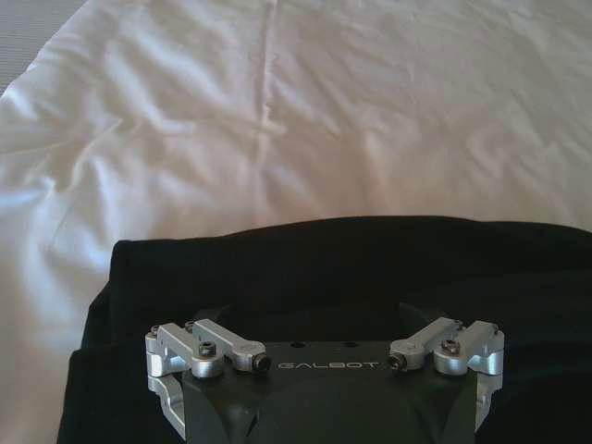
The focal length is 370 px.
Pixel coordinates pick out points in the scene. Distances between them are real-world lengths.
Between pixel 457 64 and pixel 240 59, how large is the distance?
27.8 cm

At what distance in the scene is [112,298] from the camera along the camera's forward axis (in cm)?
21.6

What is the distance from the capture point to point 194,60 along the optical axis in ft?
1.407

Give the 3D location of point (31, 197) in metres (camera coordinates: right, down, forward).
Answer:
(-0.209, -0.023, 0.283)

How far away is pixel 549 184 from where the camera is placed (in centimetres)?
34.0

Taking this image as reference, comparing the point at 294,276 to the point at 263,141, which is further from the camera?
the point at 263,141

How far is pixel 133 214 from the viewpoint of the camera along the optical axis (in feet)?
0.907

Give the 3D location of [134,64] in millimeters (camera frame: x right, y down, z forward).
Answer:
(-193, -191, 425)

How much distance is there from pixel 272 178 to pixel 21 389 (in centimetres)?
20.9

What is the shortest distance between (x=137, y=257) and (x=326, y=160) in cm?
17.6

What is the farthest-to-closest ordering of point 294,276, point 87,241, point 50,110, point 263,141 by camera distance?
point 50,110 > point 263,141 > point 87,241 > point 294,276

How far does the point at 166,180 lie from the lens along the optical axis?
294 millimetres

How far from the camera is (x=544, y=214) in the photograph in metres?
0.316

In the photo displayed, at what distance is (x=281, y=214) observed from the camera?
0.275m

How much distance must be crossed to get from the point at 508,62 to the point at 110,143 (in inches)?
19.82

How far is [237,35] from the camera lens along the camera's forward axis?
45.9 cm

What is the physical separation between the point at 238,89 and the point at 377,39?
0.739 ft

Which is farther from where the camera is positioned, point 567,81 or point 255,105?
point 567,81

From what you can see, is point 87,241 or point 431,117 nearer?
point 87,241

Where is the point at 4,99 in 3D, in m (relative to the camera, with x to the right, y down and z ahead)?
(-0.310, -0.134, 0.380)

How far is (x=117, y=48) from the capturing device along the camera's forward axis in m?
0.446

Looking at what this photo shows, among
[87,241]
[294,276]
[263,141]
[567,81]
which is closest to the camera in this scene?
[294,276]

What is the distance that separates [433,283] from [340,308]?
6.7 centimetres
